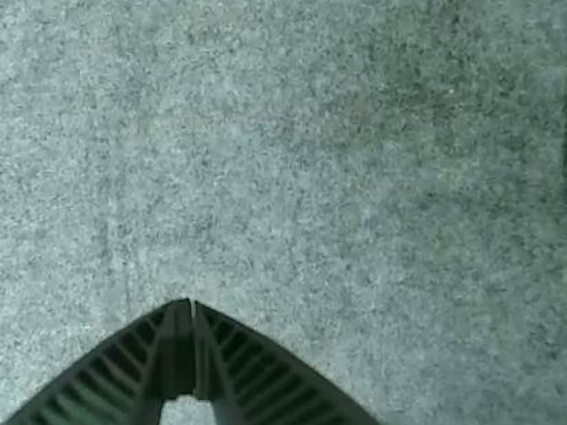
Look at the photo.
**Question:** what is distance of the spot at pixel (295, 255) to the camera
Use a full sentence.
**Answer:** The range from the camera to the spot at pixel (295, 255) is 26.0 cm.

**Question:** Estimate depth: the spot at pixel (110, 85). Use a full sentence.
**Answer:** The image puts the spot at pixel (110, 85) at a depth of 25.6 cm.

**Question:** the depth at the spot at pixel (33, 25)? Use a full sentence.
**Answer:** From the lens, the spot at pixel (33, 25) is about 25.5 cm away.

**Question:** Under 20 cm from the camera, the spot at pixel (523, 205)?
**Answer:** no

**Question:** How far does the spot at pixel (434, 114) lie from the point of view of this shot? Use a full sentence.
**Answer:** The spot at pixel (434, 114) has a depth from the camera of 25.7 cm.

**Question:** In this picture, how far from the camera is the spot at pixel (185, 171)? Use a full sentence.
**Answer:** From the look of it, the spot at pixel (185, 171) is 25.9 cm from the camera.

